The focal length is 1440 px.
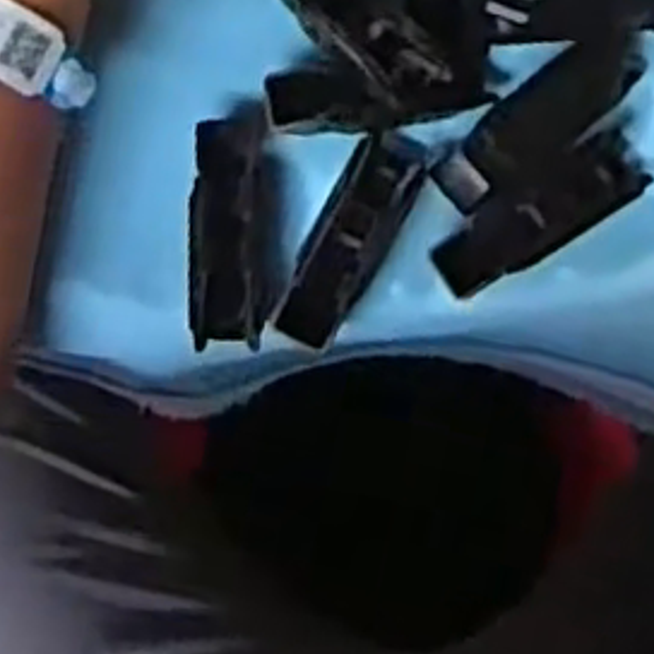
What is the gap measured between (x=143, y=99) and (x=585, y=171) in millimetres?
134

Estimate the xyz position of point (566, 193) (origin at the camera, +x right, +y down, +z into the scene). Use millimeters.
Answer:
(70, -39, 425)

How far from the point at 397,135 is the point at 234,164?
0.164ft

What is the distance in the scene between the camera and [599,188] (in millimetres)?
426

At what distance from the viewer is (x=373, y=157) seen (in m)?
0.423

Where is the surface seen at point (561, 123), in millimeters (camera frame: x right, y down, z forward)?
(69, -60, 428)

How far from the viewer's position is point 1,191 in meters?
0.390

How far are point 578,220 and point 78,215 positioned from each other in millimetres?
150

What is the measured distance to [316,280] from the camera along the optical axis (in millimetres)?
421

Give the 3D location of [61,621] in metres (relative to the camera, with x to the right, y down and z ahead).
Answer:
(-0.129, 0.143, 0.702)

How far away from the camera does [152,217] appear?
445 mm

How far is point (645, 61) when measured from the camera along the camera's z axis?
437mm

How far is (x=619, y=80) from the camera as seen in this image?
17.02 inches

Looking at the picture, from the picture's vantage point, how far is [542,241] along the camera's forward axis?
0.423 metres

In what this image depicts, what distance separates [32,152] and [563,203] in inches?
6.08

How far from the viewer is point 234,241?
423 mm
